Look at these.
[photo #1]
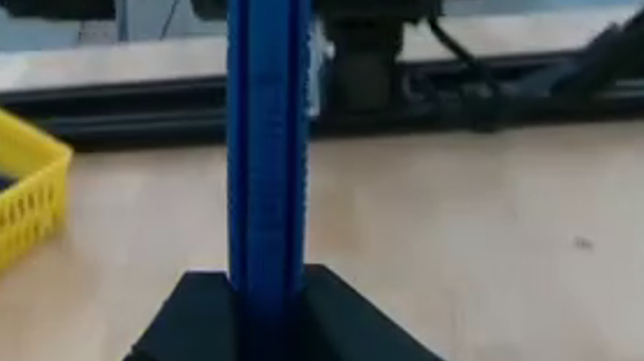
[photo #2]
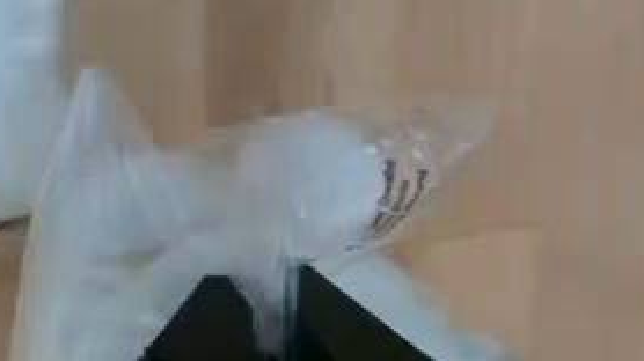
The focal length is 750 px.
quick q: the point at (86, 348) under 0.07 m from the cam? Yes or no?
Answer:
no
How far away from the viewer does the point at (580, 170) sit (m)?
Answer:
0.211
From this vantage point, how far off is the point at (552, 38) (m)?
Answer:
0.193
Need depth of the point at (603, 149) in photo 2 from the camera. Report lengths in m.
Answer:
0.213
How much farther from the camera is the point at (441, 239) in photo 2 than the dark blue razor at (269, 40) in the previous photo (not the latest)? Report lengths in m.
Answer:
0.112
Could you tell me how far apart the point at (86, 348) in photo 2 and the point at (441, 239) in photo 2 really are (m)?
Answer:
0.104
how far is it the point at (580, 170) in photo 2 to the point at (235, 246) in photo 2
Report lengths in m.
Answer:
0.126
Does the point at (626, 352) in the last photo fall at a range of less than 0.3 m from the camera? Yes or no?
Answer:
yes
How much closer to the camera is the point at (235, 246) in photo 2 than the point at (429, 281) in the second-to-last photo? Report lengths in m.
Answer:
0.308
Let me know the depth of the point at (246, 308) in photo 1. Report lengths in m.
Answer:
0.090
